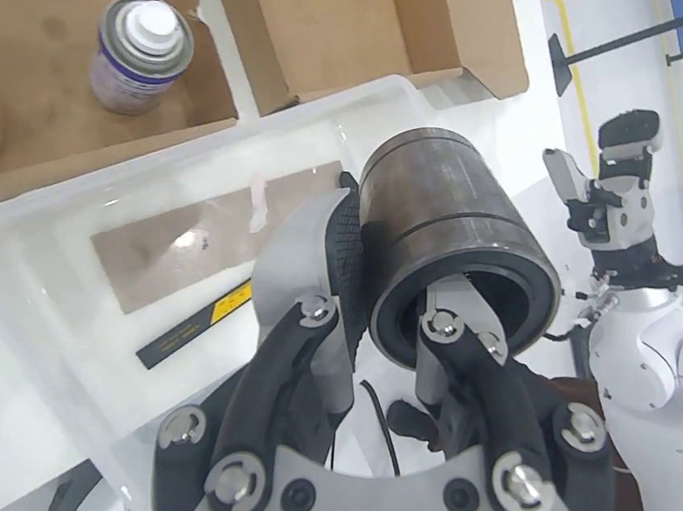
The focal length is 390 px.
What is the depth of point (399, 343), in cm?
12.1
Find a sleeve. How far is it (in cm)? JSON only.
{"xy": [443, 215], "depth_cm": 11.3}
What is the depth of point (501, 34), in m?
0.571
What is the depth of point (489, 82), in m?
0.444
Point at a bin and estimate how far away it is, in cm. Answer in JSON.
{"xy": [150, 159], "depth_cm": 19.6}
